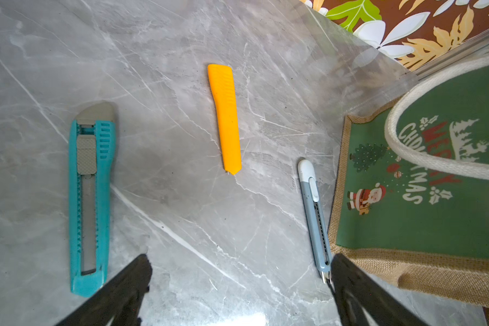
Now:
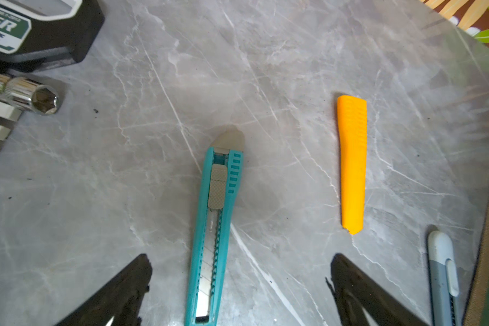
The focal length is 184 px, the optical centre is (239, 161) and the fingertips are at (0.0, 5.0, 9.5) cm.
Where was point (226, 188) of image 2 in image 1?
[97, 155]
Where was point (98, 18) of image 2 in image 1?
out of view
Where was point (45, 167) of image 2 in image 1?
out of view
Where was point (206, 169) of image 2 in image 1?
[71, 141]
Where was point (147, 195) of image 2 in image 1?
[6, 177]
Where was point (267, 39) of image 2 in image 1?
[131, 20]
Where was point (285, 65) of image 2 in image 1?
[153, 42]
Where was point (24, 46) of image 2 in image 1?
out of view
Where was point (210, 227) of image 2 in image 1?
[87, 193]
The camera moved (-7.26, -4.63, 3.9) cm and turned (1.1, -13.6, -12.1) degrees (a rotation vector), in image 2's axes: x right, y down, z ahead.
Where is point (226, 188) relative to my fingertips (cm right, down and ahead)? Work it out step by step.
In image 1: (97, 155)
Lens distortion: small
Without the rotation = (97, 155) rotated by (-1.1, 13.6, 12.1) degrees = (160, 138)
Shift in x = 160 − 226 = -66 px
Pixels from centre = 160 − 239 = -79 px
Depth = (focal length × move right − pixels from centre × move ahead) ÷ shift = (184 × (-7.26) − (-79) × 3.9) ÷ (-66) = (-1335.84 − (-308.1)) ÷ (-66) = -1027.74 ÷ (-66) = 15.6 cm
Right of the camera = (x − centre x) × depth ÷ focal length = (226 − 239) × 15.6 ÷ 184 = -1.1 cm
Down from the camera = (y − centre y) × depth ÷ focal length = (188 − 161) × 15.6 ÷ 184 = 2.3 cm
Offset = (right, down, depth) − fingertips = (-1.1, 2.3, 15.6) − (0.0, 5.0, 9.5) = (-1.1, -2.7, 6.1) cm
Is that point where the fingertips would close? no
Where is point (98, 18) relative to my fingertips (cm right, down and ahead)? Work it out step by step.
In image 1: out of view, so can't triangulate
Depth ≈ 15.9 cm
Right of the camera ≈ -12.3 cm
Down from the camera ≈ -11.6 cm
Offset = (right, down, depth) − fingertips = (-12.3, -11.6, 15.9) − (0.0, 5.0, 9.5) = (-12.3, -16.6, 6.4) cm
Is that point where the fingertips would close? no
